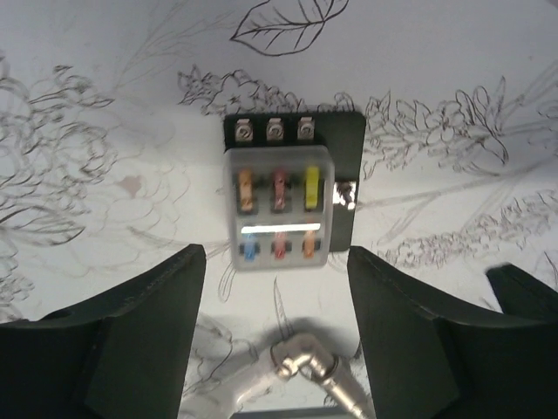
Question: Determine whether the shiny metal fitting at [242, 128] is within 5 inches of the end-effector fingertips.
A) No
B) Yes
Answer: B

